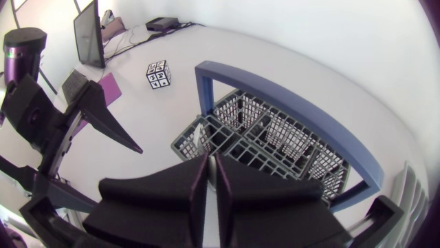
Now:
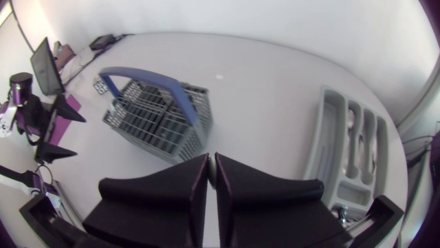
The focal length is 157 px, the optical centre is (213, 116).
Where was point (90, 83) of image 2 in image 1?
[139, 67]
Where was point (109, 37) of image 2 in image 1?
[173, 21]
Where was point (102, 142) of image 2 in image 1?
[144, 161]
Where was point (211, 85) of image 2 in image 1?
hidden
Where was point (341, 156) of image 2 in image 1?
out of view
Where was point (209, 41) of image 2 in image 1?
[304, 64]
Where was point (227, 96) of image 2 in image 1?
hidden
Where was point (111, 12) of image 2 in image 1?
out of view
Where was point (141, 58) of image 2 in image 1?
[216, 57]
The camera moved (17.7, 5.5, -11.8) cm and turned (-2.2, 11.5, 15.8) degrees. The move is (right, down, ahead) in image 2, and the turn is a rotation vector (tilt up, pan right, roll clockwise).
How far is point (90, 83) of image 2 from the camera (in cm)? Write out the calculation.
In image 1: (139, 67)
Lens distortion: too large to triangulate
Estimated depth: about 60.9 cm
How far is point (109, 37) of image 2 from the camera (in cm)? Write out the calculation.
In image 1: (173, 21)
Lens distortion: too large to triangulate
Estimated depth: about 79.8 cm
